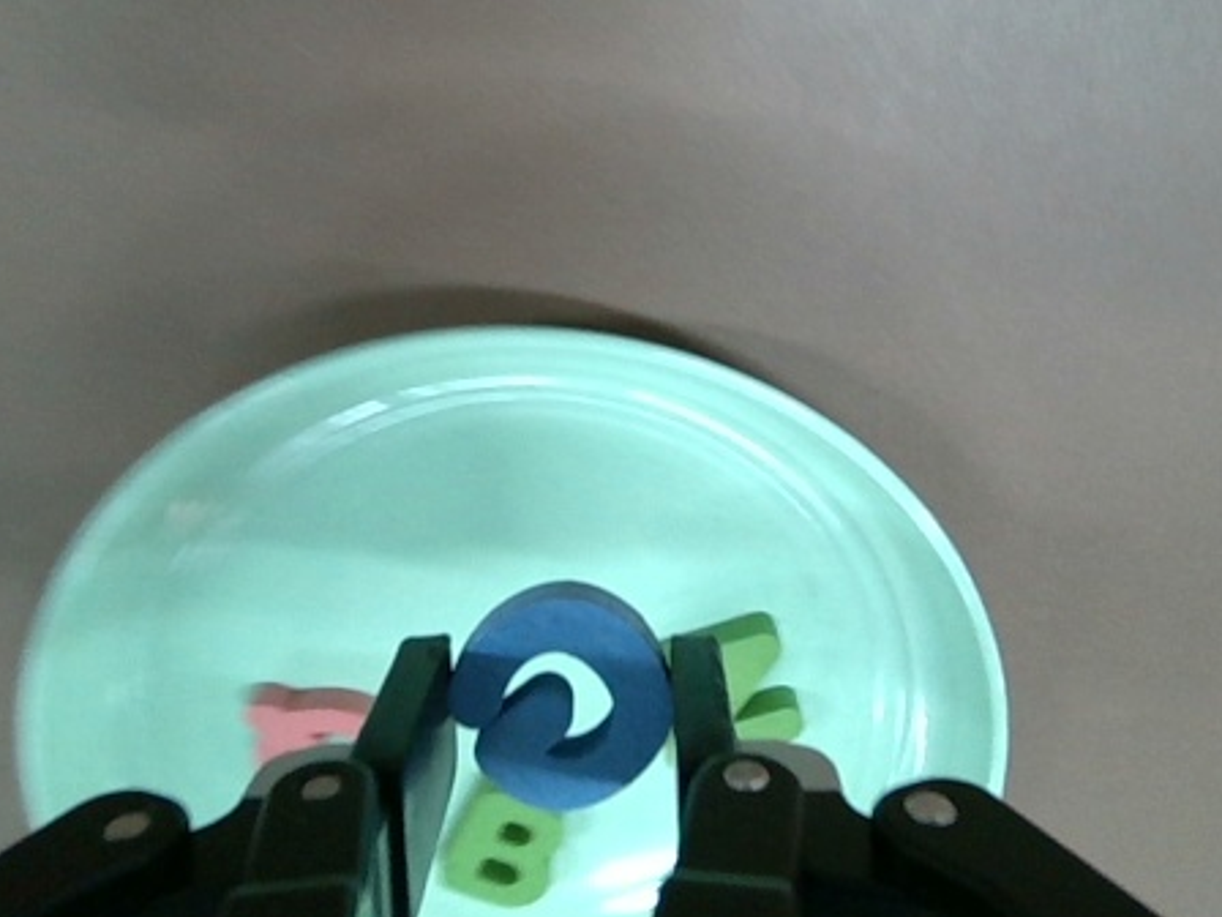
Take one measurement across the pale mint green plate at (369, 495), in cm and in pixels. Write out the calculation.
True span ≈ 17.0 cm
Edges: (52, 581), (960, 563)
Span in the image = √((960 − 52)² + (581 − 563)²) = 908 px
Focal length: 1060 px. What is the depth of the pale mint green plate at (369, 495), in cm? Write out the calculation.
Depth = focal length × true span / span in the image = 1060 × 17.0 / 908 = 19.8 cm
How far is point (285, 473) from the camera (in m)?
0.21
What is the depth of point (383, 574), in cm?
22.2
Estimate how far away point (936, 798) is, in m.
0.11
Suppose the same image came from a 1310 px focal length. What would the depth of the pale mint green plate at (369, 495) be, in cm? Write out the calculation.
Depth = focal length × true span / span in the image = 1310 × 17.0 / 908 = 24.5 cm
